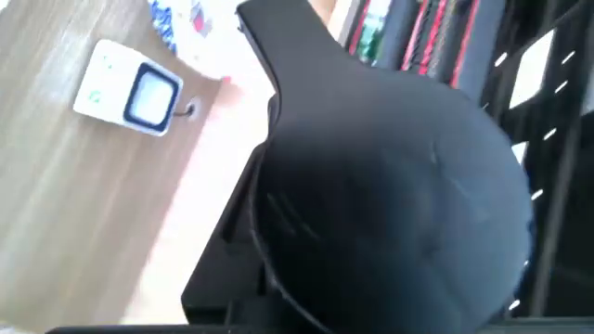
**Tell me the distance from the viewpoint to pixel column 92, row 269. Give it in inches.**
Roughly 20.5 in.

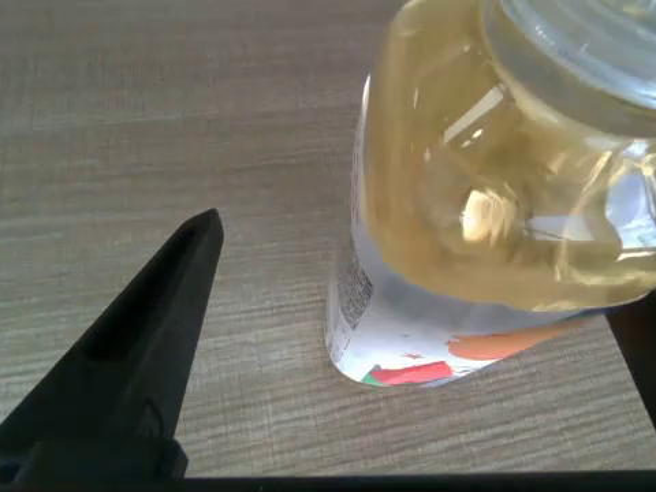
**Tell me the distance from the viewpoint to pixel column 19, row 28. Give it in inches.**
Roughly 10.5 in.

